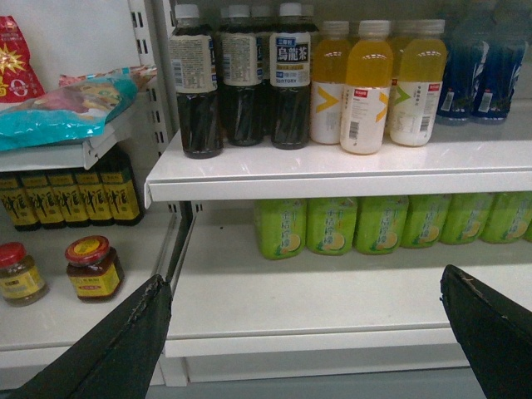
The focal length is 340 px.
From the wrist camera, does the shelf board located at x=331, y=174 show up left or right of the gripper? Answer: right
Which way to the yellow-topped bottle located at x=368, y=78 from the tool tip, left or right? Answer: right
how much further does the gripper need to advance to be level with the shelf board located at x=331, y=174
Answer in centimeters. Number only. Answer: 35.8
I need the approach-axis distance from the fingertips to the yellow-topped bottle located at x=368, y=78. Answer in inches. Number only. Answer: 16.5
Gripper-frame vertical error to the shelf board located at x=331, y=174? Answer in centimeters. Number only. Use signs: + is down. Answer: 13.4
